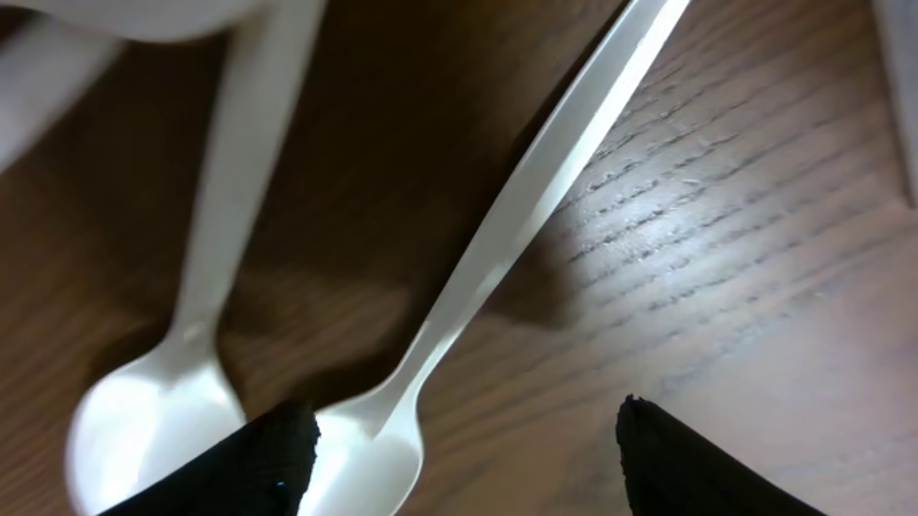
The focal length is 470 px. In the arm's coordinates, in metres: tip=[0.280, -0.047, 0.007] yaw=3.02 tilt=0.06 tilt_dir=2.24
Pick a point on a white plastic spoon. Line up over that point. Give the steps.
White plastic spoon: at (370, 446)
Spot straight below the gripper: (455, 358)
Offset right in the picture ≈ -0.021 m
Offset up in the picture ≈ -0.024 m
Picture right, in the arm's axes = (cos(yaw), sin(yaw)) = (cos(3.02), sin(3.02)) = (-0.993, 0.121)
Picture up, in the arm's axes = (-sin(yaw), cos(yaw)) = (-0.121, -0.993)
Move = offset right × picture right + offset up × picture up = -0.021 × (-0.993, 0.121) + (-0.024) × (-0.121, -0.993) = (0.024, 0.021) m
Goal = tip + move = (0.280, -0.047) + (0.024, 0.021) = (0.304, -0.026) m
Length of the move = √(0.024² + 0.021²) = 0.032 m
Lined up to begin with (within 0.02 m)? 0.032 ≥ 0.02, so no
